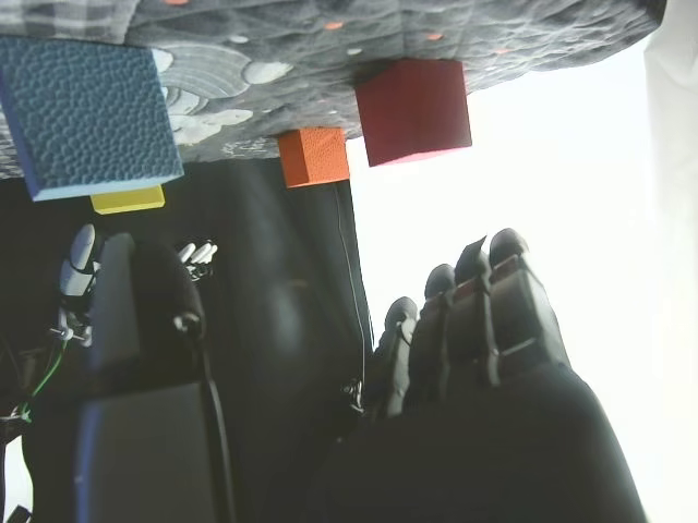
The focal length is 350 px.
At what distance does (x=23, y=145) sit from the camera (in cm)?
12.4

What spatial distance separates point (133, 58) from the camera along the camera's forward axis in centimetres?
14.6

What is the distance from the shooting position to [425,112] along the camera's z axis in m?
0.233

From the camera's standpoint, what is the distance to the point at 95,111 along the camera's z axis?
0.139 metres

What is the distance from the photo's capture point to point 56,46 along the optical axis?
0.127 metres

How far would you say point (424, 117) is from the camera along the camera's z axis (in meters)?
0.233

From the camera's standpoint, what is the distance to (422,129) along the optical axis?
9.19 inches
